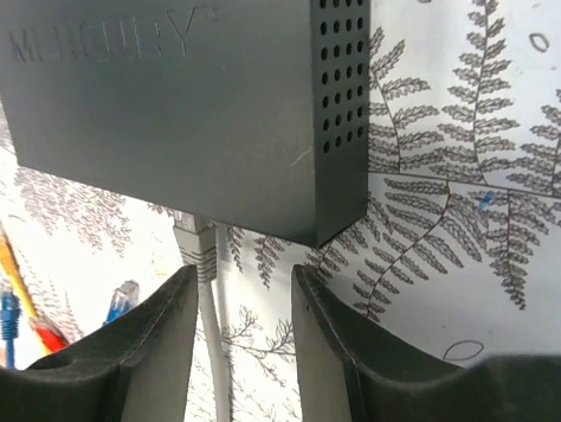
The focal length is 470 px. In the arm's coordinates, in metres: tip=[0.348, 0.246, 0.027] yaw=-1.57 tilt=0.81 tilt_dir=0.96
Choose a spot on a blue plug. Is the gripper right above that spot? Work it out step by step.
Blue plug: at (10, 304)
Spot straight below the gripper: (271, 260)
Gap right in the image ≈ -0.232 m
Gap up in the image ≈ -0.122 m
Image right, in the arm's axes = (cos(yaw), sin(yaw)) = (cos(-1.57), sin(-1.57)) = (0.001, -1.000)
Image up, in the arm's axes = (-sin(yaw), cos(yaw)) = (1.000, 0.001)
Move = gap right · image right + gap up · image up = -0.232 · (0.001, -1.000) + (-0.122) · (1.000, 0.001) = (-0.122, 0.232) m
New position = tip + move = (0.348, 0.246) + (-0.122, 0.232) = (0.226, 0.478) m
Length of the move = √((-0.122)² + 0.232²) = 0.262 m
Lined up (within 0.02 m)? 0.262 ≥ 0.02, so no
